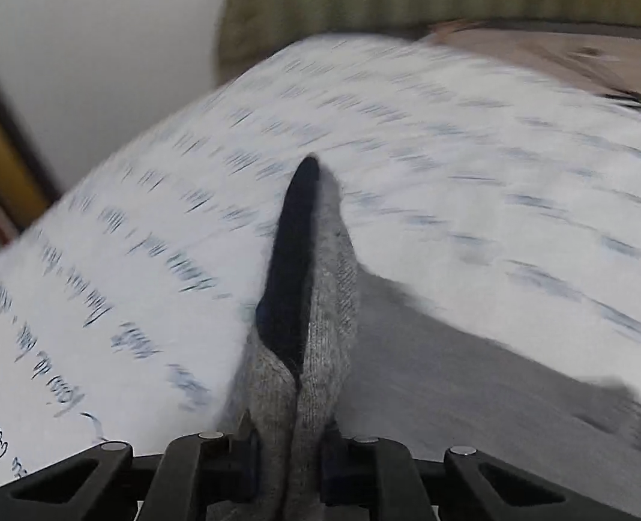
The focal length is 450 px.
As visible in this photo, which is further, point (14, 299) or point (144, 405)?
point (14, 299)

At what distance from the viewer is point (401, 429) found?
0.228 metres

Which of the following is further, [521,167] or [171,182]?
[171,182]

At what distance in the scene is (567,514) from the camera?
58 mm

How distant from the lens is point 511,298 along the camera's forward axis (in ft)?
0.912

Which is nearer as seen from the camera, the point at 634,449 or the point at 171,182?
the point at 634,449

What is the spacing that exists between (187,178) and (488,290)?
30.1 cm

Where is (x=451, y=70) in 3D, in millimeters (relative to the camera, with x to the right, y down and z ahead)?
(159, -233, 493)

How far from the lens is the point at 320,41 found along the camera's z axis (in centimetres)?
61.2

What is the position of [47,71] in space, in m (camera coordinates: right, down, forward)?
(-0.528, -0.395, 0.708)

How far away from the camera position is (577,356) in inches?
9.46

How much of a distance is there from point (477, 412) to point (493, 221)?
157mm

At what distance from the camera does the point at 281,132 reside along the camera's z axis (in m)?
0.459

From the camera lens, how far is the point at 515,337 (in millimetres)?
258

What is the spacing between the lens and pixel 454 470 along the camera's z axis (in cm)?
7.8

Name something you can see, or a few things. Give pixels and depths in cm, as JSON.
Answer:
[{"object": "bed sheet", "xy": [503, 182], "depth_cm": 35.2}]

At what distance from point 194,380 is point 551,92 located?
471 millimetres
